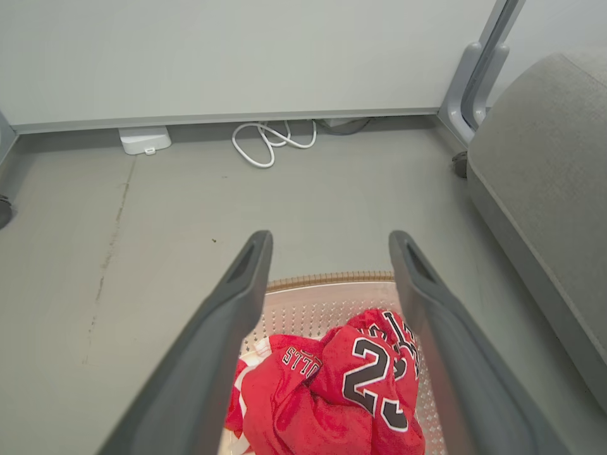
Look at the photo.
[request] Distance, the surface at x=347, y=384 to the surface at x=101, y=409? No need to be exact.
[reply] 31 cm.
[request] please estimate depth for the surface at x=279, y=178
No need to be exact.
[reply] 67 cm.
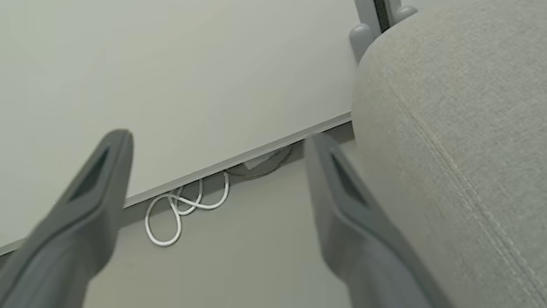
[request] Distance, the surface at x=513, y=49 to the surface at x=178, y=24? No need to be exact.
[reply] 51 cm.
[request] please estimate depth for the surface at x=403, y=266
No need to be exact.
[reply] 7 cm.
